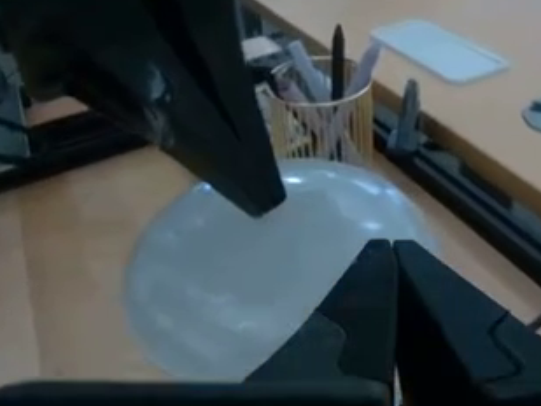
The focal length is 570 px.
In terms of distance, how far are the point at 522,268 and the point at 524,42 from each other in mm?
383

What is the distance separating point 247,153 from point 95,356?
25.4 cm

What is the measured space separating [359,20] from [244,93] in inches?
25.09

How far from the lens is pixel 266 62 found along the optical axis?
64.2 cm

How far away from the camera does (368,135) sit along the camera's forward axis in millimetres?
433

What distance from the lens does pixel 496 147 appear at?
0.485m

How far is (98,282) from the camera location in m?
0.424

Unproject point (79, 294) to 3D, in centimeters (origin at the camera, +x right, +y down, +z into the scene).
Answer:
(-13.1, 6.3, 41.7)

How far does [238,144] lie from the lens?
167mm

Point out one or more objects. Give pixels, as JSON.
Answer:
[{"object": "globe", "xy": [242, 273]}]

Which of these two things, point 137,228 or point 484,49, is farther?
point 484,49

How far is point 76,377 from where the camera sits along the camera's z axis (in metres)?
0.363

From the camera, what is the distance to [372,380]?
5.9cm

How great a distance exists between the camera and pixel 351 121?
41.0cm

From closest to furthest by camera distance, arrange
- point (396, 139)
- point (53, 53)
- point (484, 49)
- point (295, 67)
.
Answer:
point (53, 53)
point (295, 67)
point (396, 139)
point (484, 49)

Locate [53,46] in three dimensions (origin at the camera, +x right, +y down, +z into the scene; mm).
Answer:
(-57, -41, 154)

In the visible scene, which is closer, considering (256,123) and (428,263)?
(428,263)

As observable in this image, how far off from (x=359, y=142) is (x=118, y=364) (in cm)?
22.5
